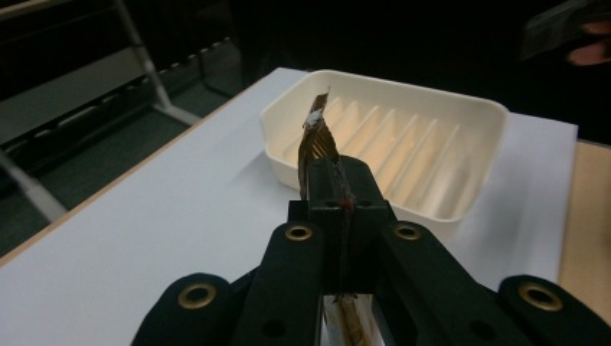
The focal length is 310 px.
Distance of point (581, 263) from camera < 160 millimetres? Reply YES or NO. NO.
Distance of point (320, 48) from camera < 800 millimetres? Reply YES or NO. NO.
Distance of point (111, 315) from camera < 100 millimetres? Reply YES or NO. NO.
Distance of point (62, 159) from camera < 3000 millimetres? Reply YES or NO. YES.
Distance of point (157, 169) from camera < 950 millimetres? Reply YES or NO. YES.
Distance of point (205, 18) from camera < 2500 millimetres? Reply YES or NO. YES.
Q: distance between point (581, 263) and point (320, 48)? In mm, please. Leave out the unit. 1162
What is the depth value of point (404, 100)? In mm, please. Leave out the unit. 367
